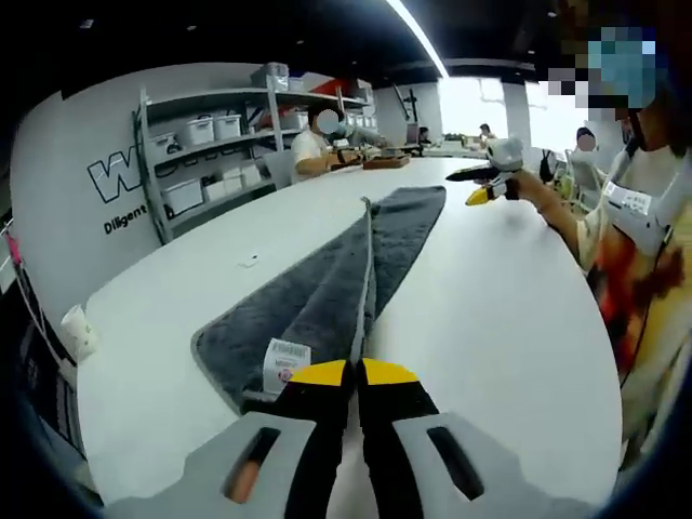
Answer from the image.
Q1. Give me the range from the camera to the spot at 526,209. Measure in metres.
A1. The spot at 526,209 appears at a camera distance of 0.482 m.

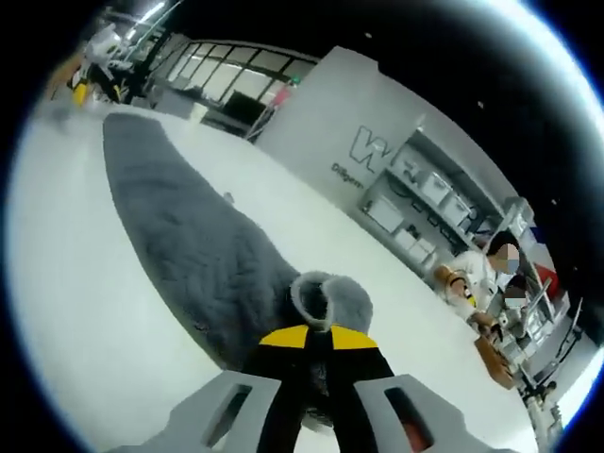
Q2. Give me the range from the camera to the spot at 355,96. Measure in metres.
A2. The spot at 355,96 appears at a camera distance of 2.192 m.

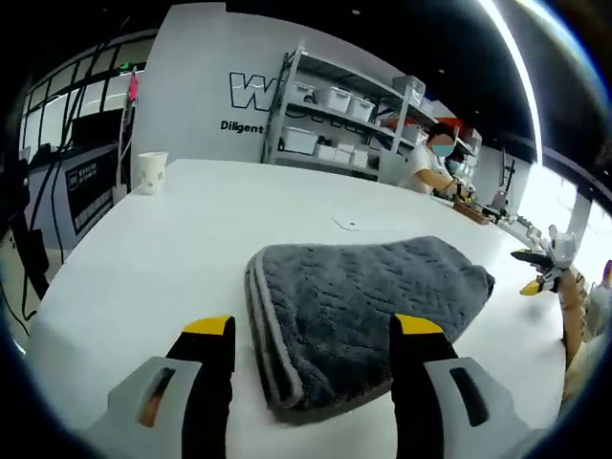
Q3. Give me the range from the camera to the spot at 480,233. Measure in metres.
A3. The spot at 480,233 appears at a camera distance of 0.700 m.

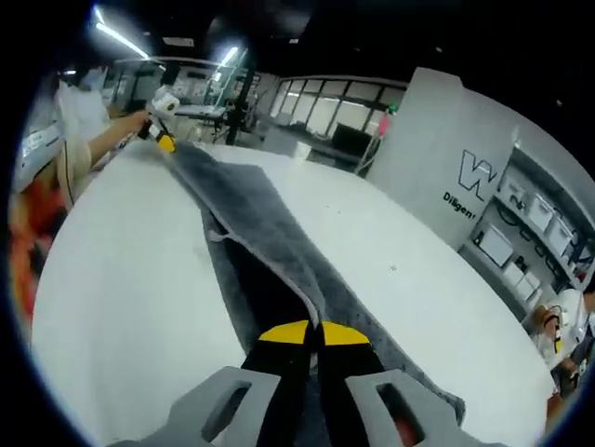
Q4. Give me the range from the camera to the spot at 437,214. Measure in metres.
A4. The spot at 437,214 appears at a camera distance of 2.125 m.

